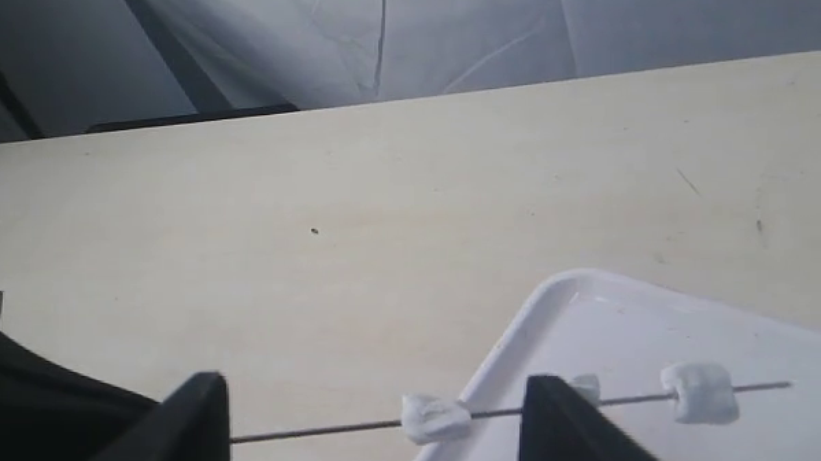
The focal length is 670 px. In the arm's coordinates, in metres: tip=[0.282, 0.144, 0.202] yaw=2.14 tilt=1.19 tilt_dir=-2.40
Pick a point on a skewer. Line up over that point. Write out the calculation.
Skewer: at (761, 386)
Where the gripper would land: below the image
Error right in the image ≈ 0.109 m
Error up in the image ≈ 0.124 m
Image right, in the arm's axes = (cos(yaw), sin(yaw)) = (cos(2.14), sin(2.14)) = (-0.539, 0.842)
Image up, in the arm's axes = (-sin(yaw), cos(yaw)) = (-0.842, -0.539)
Move = error right · image right + error up · image up = 0.109 · (-0.539, 0.842) + 0.124 · (-0.842, -0.539) = (-0.163, 0.025) m
Goal = tip + move = (0.282, 0.144) + (-0.163, 0.025) = (0.119, 0.169) m
Distance to move = √((-0.163)² + 0.025²) = 0.165 m
Lined up before the move (within 0.02 m)? 0.165 ≥ 0.02, so no
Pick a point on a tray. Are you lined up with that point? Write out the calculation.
Tray: at (618, 328)
Where the gripper would land: below the image
Error right in the image ≈ 0.055 m
Error up in the image ≈ 0.176 m
Image right, in the arm's axes = (cos(yaw), sin(yaw)) = (cos(2.14), sin(2.14)) = (-0.539, 0.842)
Image up, in the arm's axes = (-sin(yaw), cos(yaw)) = (-0.842, -0.539)
Move = error right · image right + error up · image up = 0.055 · (-0.539, 0.842) + 0.176 · (-0.842, -0.539) = (-0.178, -0.049) m
Goal = tip + move = (0.282, 0.144) + (-0.178, -0.049) = (0.104, 0.095) m
Distance to move = √((-0.178)² + (-0.049)²) = 0.185 m
Lined up (within 0.02 m)? 0.185 ≥ 0.02, so no
